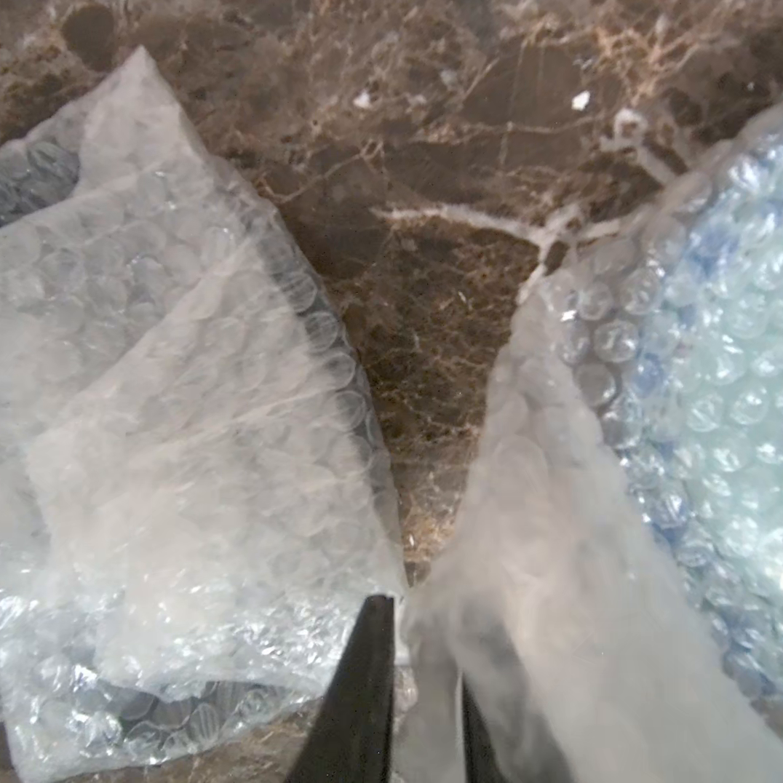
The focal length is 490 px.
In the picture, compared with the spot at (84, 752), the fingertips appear higher.
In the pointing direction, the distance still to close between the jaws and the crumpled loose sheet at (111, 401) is 1.4 inches.
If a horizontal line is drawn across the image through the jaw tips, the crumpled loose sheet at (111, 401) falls above it.
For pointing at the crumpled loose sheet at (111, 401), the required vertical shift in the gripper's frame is up.
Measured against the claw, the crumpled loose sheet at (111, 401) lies left.
